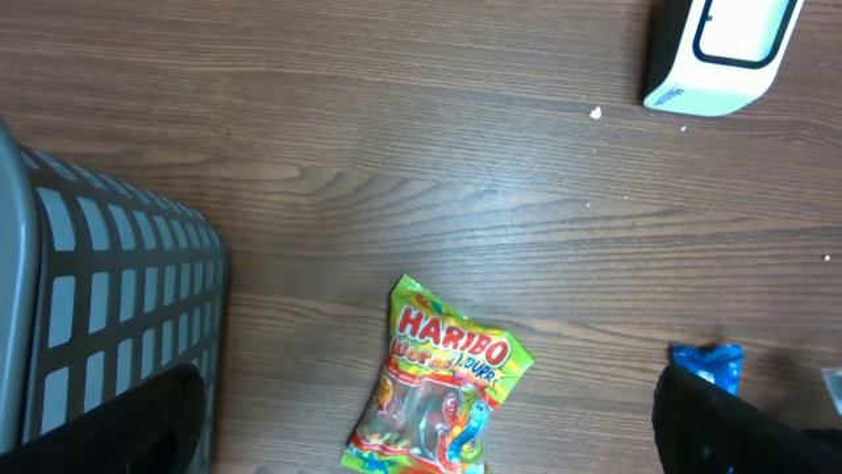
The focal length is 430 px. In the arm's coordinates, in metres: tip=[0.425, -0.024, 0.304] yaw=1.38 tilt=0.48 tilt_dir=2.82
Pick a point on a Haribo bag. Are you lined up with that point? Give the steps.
Haribo bag: pixel (441, 403)
Where the gripper would land: (400, 280)
Error right in the image: about 0.038 m
Error up in the image: about -0.107 m
Image right, in the arm's axes = (cos(yaw), sin(yaw)) = (cos(1.38), sin(1.38)) = (0.190, 0.982)
Image up, in the arm's axes = (-sin(yaw), cos(yaw)) = (-0.982, 0.190)
Move = error right * image right + error up * image up = 0.038 * (0.190, 0.982) + (-0.107) * (-0.982, 0.190) = (0.112, 0.017) m
Target = tip + move = (0.425, -0.024) + (0.112, 0.017) = (0.537, -0.007) m
Length of the move = sqrt(0.112^2 + 0.017^2) = 0.113 m
Lined up (within 0.02 m)? 0.113 >= 0.02, so no
